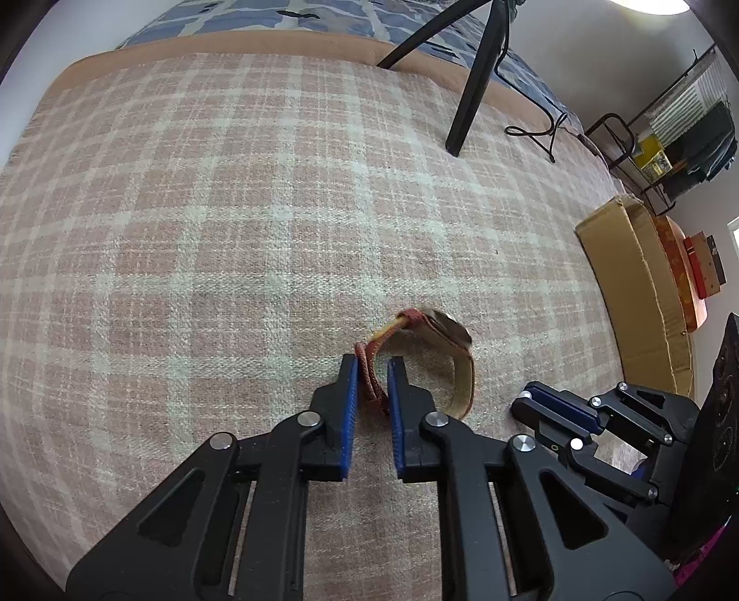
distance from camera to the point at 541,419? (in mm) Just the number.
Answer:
129
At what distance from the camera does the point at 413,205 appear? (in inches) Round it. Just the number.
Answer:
7
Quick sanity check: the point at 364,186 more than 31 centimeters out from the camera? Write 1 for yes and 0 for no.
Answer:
0
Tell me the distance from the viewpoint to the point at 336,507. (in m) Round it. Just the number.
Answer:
0.11
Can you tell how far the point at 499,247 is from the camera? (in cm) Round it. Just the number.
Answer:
19
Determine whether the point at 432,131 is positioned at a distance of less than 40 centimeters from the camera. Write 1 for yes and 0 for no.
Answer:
1
